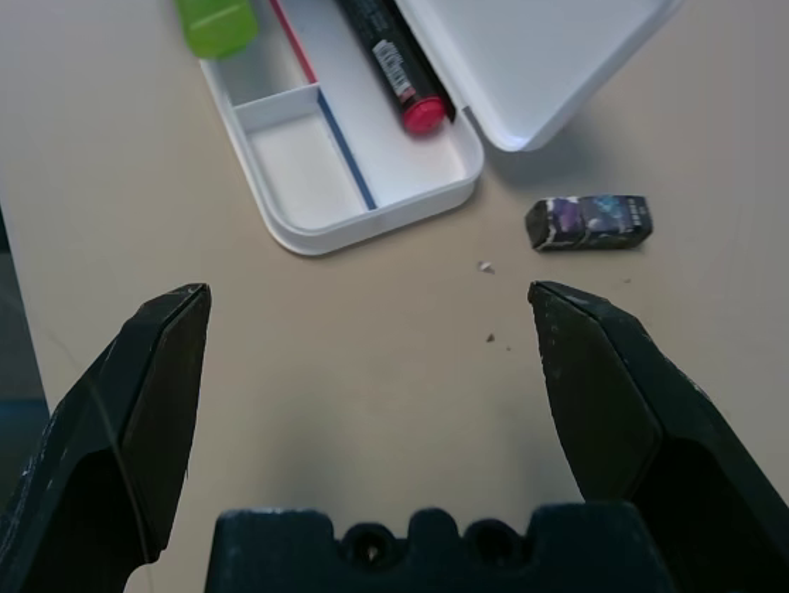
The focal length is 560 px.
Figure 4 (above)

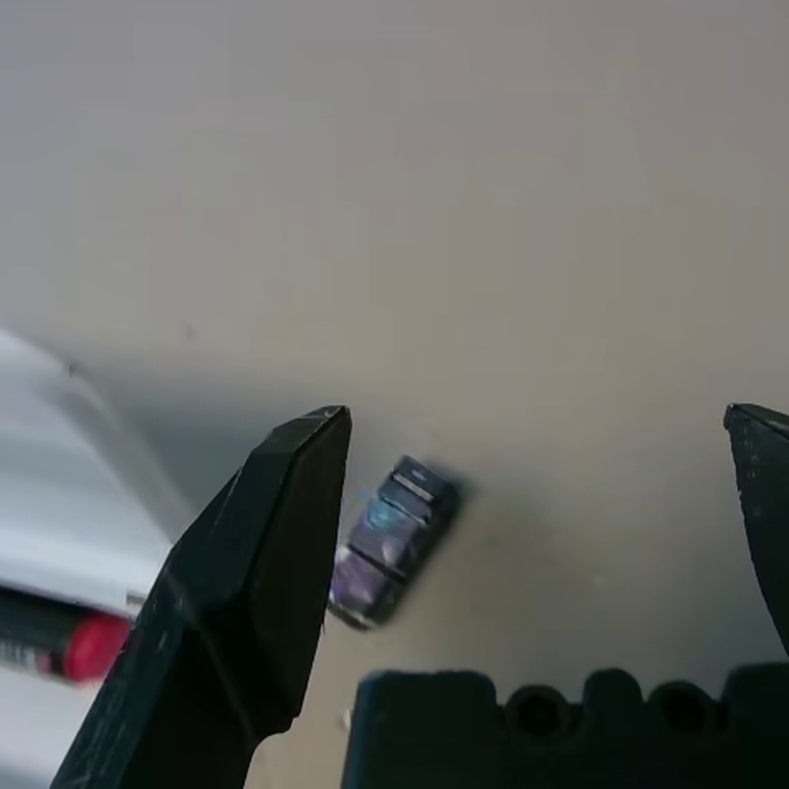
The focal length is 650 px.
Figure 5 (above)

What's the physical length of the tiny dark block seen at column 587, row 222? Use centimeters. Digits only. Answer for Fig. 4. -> 4.6
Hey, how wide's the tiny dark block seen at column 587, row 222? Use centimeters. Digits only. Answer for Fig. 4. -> 2.0
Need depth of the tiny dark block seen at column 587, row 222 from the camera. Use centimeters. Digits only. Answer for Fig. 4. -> 20.7
